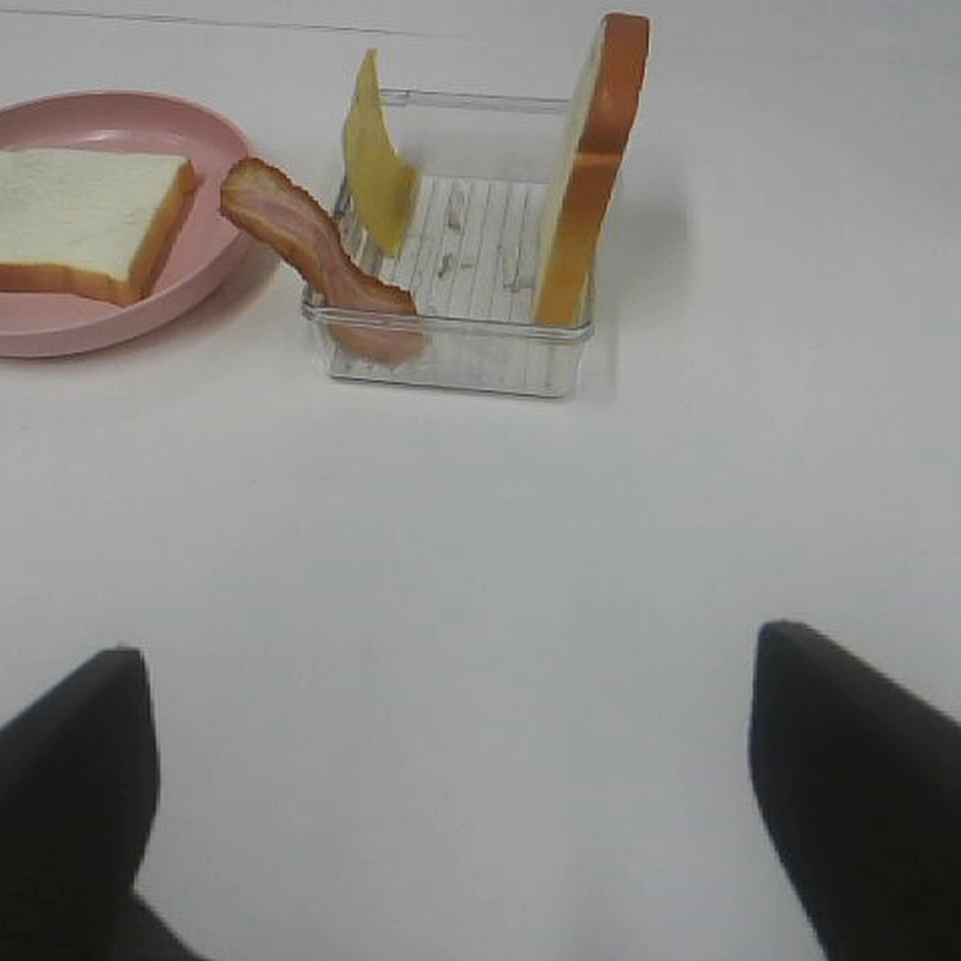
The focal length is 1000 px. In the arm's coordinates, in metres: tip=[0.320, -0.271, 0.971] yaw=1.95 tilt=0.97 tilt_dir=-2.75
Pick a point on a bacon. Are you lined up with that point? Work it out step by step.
Bacon: pixel (263, 201)
Spot straight below the gripper: below the image
Gap right in the image ≈ -0.074 m
Gap up in the image ≈ 0.302 m
Image right, in the arm's axes = (cos(yaw), sin(yaw)) = (cos(1.95), sin(1.95)) = (-0.370, 0.929)
Image up, in the arm's axes = (-sin(yaw), cos(yaw)) = (-0.929, -0.370)
Move = gap right × image right + gap up × image up = -0.074 × (-0.370, 0.929) + 0.302 × (-0.929, -0.370) = (-0.253, -0.180) m
Goal = tip + move = (0.320, -0.271) + (-0.253, -0.180) = (0.067, -0.451) m
Distance to move = √((-0.253)² + (-0.180)²) = 0.310 m
Lined up (within 0.02 m)? 0.310 ≥ 0.02, so no
